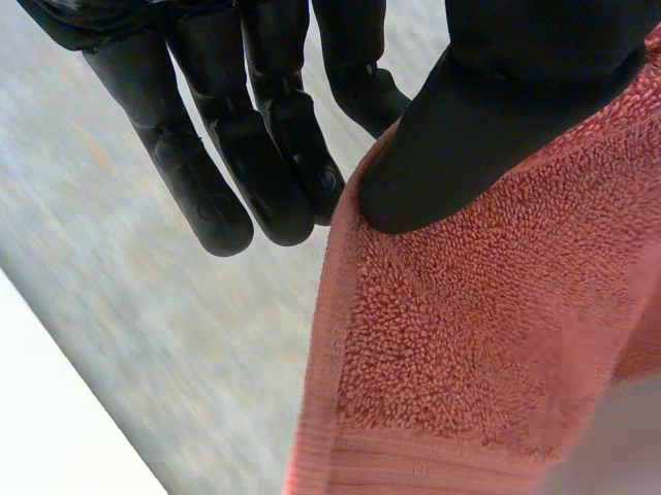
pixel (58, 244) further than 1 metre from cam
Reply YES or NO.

NO

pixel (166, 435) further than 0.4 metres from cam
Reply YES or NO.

YES

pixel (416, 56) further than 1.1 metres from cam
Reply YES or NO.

NO

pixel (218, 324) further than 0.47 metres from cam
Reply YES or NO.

YES

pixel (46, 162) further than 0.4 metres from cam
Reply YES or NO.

YES

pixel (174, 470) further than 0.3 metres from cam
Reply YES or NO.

YES

